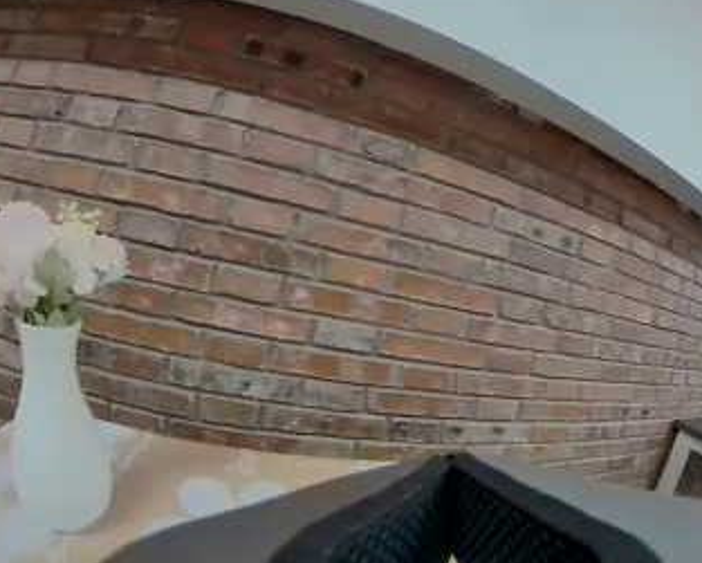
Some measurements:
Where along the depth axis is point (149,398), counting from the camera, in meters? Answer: about 0.615 m
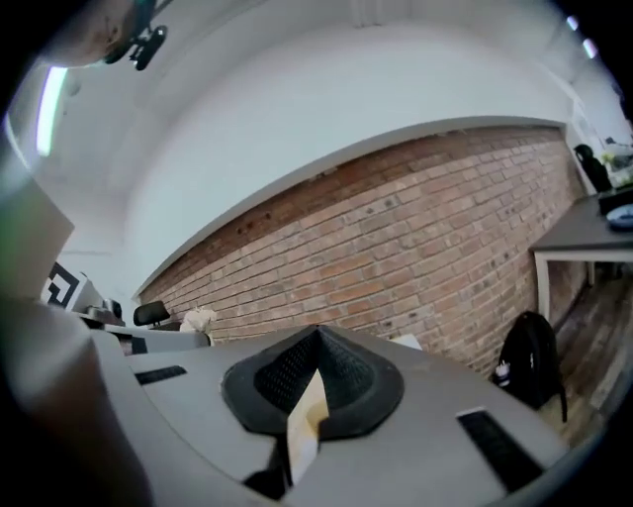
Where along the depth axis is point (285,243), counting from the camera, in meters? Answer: about 0.700 m
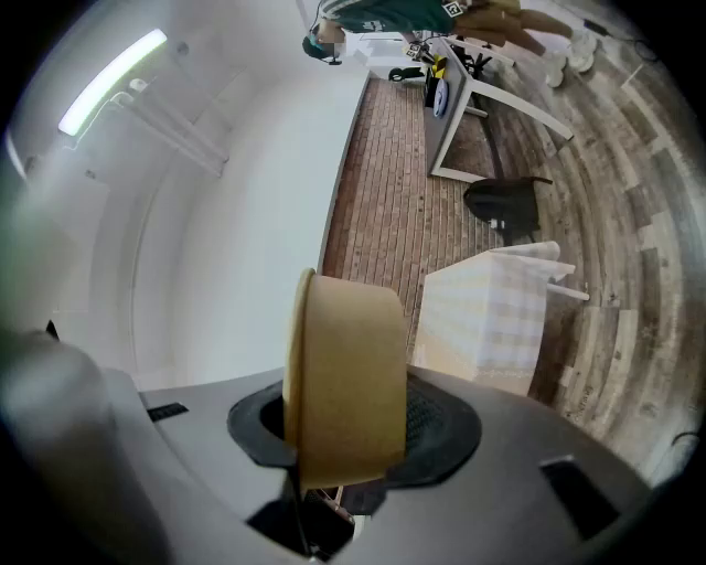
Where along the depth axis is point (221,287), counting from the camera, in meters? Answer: about 1.207 m
